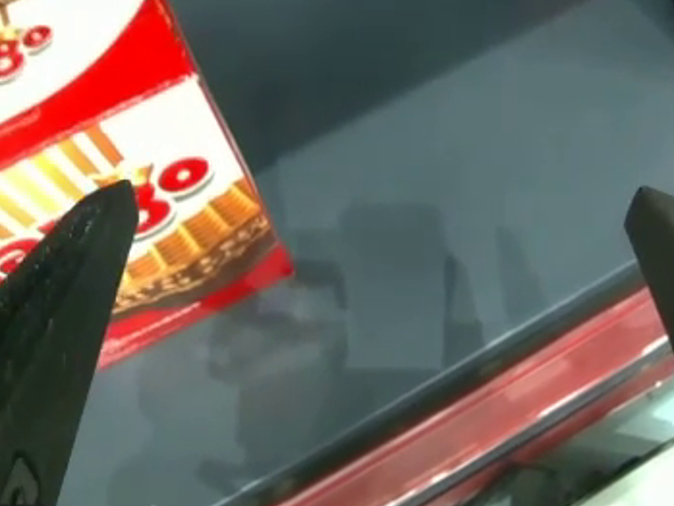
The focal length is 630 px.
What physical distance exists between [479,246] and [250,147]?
11.6 cm

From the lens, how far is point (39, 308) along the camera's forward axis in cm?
9.2

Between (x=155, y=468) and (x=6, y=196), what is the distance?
14.1cm

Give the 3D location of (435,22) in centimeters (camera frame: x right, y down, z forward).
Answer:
(4.9, -11.6, 31.4)

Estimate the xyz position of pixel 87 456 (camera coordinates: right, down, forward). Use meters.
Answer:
(-0.101, 0.082, 0.253)

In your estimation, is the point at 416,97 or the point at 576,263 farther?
the point at 416,97

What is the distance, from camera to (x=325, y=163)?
0.291 meters

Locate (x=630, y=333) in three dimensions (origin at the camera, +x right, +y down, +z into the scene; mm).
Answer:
(124, 34, 267)

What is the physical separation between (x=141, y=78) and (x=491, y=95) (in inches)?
7.64

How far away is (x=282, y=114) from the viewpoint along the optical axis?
0.303 m

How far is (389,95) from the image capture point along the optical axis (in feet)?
0.989

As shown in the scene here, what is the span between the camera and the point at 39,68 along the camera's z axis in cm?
14.8

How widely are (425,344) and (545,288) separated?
5.5 cm

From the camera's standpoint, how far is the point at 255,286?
26.7 centimetres

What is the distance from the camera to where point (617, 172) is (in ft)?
0.905

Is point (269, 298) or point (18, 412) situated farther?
point (269, 298)

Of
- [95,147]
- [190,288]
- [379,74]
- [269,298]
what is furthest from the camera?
[379,74]

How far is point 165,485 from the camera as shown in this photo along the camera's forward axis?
0.808 feet

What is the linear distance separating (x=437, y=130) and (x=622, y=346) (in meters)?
0.125

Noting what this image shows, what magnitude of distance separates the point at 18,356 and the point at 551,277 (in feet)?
0.727

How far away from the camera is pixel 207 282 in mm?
241

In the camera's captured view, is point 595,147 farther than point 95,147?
Yes

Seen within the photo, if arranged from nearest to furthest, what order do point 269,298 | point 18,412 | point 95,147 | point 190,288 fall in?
point 18,412
point 95,147
point 190,288
point 269,298
